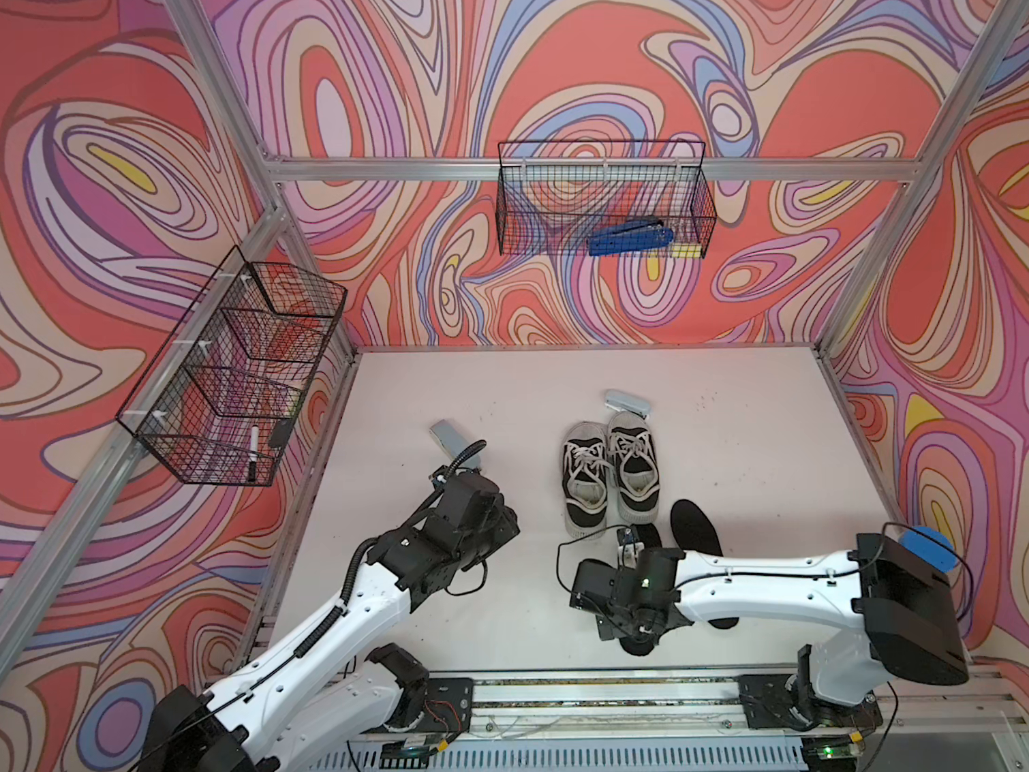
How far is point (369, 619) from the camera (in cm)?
49.4
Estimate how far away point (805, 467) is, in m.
1.007
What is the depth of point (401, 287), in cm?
113.1
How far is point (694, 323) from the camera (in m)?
1.220
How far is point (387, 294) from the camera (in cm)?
114.7
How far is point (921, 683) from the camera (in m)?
0.455
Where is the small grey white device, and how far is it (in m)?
(636, 405), 1.062 m
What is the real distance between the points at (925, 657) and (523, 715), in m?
0.553
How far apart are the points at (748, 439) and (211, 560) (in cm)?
100.3
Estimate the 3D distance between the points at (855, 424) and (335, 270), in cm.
121.0
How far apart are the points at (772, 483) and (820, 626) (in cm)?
55.4
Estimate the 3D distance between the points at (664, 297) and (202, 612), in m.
1.051
